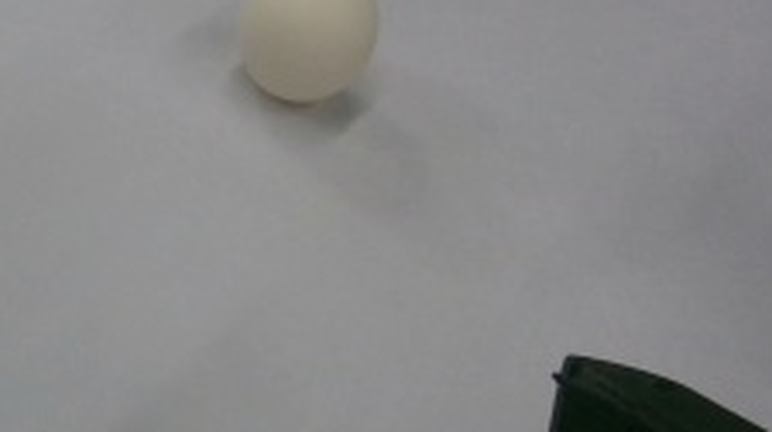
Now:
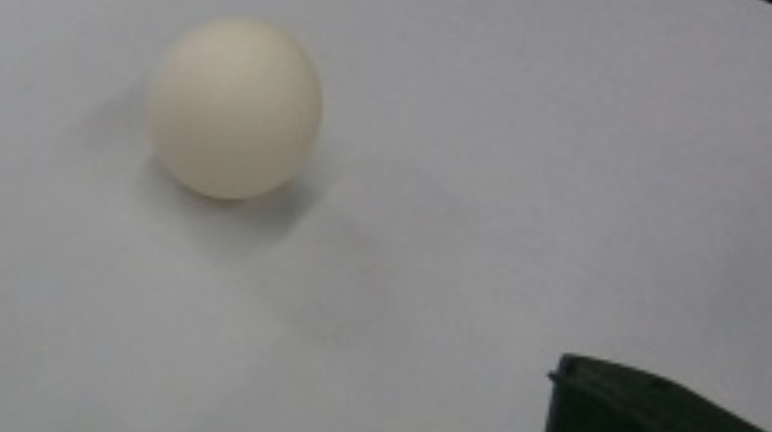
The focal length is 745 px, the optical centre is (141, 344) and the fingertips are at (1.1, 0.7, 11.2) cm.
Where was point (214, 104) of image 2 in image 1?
[296, 19]
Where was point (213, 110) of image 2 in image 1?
[295, 24]
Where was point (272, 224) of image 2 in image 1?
[333, 125]
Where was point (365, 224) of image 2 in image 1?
[409, 127]
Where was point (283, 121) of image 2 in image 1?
[346, 38]
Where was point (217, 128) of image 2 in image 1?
[297, 39]
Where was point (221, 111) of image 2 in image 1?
[301, 25]
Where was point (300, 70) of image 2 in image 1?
out of view
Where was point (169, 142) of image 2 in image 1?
[254, 52]
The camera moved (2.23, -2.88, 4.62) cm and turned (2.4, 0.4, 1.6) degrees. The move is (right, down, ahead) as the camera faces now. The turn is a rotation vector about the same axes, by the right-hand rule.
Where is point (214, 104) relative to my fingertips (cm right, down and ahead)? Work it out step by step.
Match in image 1: (296, 19)
Lens distortion: small
Corrected for the turn = (296, 19) rotated by (-2.4, -0.4, -1.6) degrees = (279, 52)
Disparity in x = 279 - 214 = 65 px
Pixels from centre = 279 - 141 = 138 px
Depth = (focal length · move right - pixels from centre · move ahead) / disparity = (745 · 2.23 - 138 · 4.62) / 65 = (1661.35 - 637.56) / 65 = 1023.79 / 65 = 15.8 cm
Right of the camera = (x - centre x) · depth / focal length = (214 - 141) · 15.8 / 745 = 1.5 cm
Down from the camera = (y - centre y) · depth / focal length = (104 - 344) · 15.8 / 745 = -5.1 cm
From the fingertips = (right, down, depth) - fingertips = (1.5, -5.1, 15.8) - (1.1, 0.7, 11.2) = (0.4, -5.8, 4.6) cm
Between the fingers? no
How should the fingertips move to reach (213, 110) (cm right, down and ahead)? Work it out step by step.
Match in image 1: (295, 24)
Lens distortion: small
Corrected for the turn = (295, 24) rotated by (-2.4, -0.4, -1.6) degrees = (279, 57)
Disparity in x = 279 - 213 = 66 px
Pixels from centre = 279 - 141 = 138 px
Depth = (focal length · move right - pixels from centre · move ahead) / disparity = (745 · 2.23 - 138 · 4.62) / 66 = (1661.35 - 637.56) / 66 = 1023.79 / 66 = 15.5 cm
Right of the camera = (x - centre x) · depth / focal length = (213 - 141) · 15.5 / 745 = 1.5 cm
Down from the camera = (y - centre y) · depth / focal length = (110 - 344) · 15.5 / 745 = -4.9 cm
From the fingertips = (right, down, depth) - fingertips = (1.5, -4.9, 15.5) - (1.1, 0.7, 11.2) = (0.4, -5.6, 4.3) cm
Between the fingers? no
